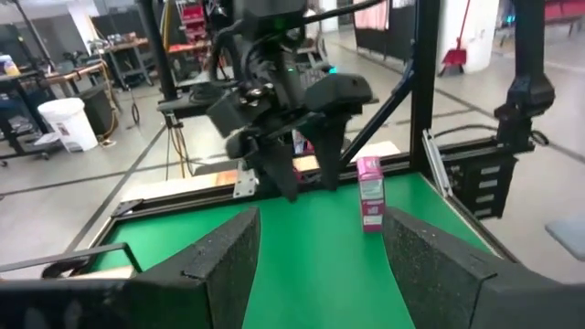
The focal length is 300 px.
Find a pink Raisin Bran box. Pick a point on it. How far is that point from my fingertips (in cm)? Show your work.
Where the fingertips would meet: pixel (322, 219), depth ≈ 11.0 cm
Pink Raisin Bran box: pixel (370, 177), depth ≈ 49.3 cm
Ahead = object depth - fingertip depth = 49.3 - 11.0 = 38.3 cm
Right of the fingertips ≈ 11.6 cm
Down from the fingertips ≈ -0.2 cm
Straight-line distance = √(ahead² + right² + down²) = √(38.3² + 11.6² + (-0.2)²) = 40.0 cm
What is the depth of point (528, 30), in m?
0.574
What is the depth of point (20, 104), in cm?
338.1
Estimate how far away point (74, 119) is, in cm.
331.8
